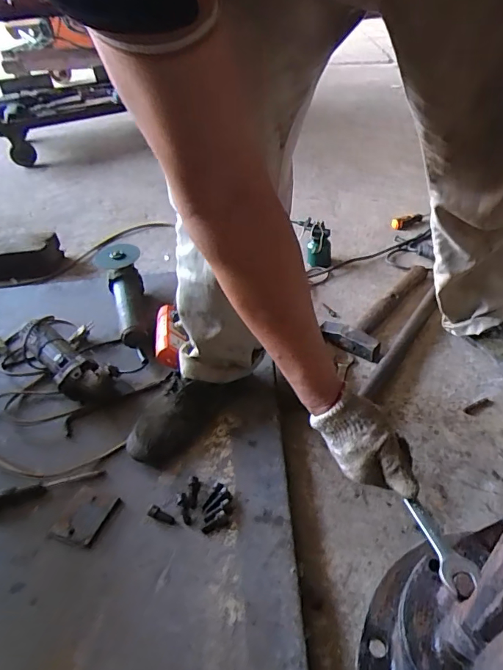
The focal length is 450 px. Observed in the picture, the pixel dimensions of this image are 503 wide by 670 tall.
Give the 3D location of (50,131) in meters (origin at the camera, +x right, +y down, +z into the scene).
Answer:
(-0.760, -0.784, 1.831)

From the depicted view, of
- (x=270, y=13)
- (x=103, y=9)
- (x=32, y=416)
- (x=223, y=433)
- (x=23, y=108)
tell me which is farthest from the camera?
(x=23, y=108)

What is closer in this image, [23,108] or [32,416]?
[32,416]

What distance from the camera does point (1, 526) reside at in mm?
700

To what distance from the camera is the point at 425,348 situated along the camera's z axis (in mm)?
890

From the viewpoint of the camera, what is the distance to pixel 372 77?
221.3cm

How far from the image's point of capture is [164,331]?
0.889m

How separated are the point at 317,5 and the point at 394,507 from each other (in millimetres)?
655

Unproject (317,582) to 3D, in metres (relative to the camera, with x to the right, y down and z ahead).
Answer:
(0.094, 0.341, 0.610)

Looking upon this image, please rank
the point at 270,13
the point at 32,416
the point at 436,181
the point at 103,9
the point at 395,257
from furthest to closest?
1. the point at 395,257
2. the point at 32,416
3. the point at 436,181
4. the point at 270,13
5. the point at 103,9

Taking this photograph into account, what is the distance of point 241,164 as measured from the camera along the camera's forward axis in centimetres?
36.9

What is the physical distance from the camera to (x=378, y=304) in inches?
38.57

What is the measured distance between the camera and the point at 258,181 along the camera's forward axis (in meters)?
0.389

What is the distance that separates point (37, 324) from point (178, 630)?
613 millimetres

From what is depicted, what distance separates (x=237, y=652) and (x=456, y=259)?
0.647 meters

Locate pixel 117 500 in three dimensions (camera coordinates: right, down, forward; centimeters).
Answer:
(-19.6, 24.9, 70.1)

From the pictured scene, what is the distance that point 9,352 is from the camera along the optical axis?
0.961 metres

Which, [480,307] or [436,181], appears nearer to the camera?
[436,181]

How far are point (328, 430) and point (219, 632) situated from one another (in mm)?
308

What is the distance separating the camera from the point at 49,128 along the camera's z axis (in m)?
1.840

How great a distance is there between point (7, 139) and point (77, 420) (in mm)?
1434

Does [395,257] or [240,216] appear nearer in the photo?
[240,216]

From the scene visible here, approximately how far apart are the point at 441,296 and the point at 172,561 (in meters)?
0.635
